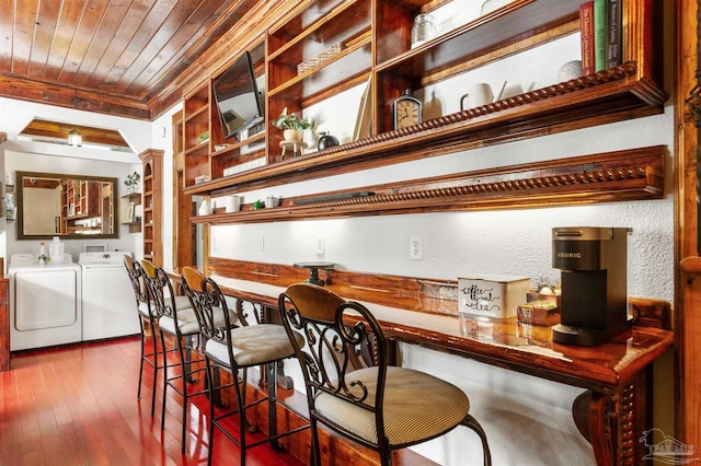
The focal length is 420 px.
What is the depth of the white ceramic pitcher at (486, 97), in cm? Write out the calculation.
Endpoints: (459, 101), (506, 85)
Real span ≈ 19.4 cm
Span in the image = √((506 − 459)² + (101 − 85)²) = 50 px
Distance = focal length × real span ÷ span in the image = 420 × 19.4 ÷ 50 = 163.0 cm
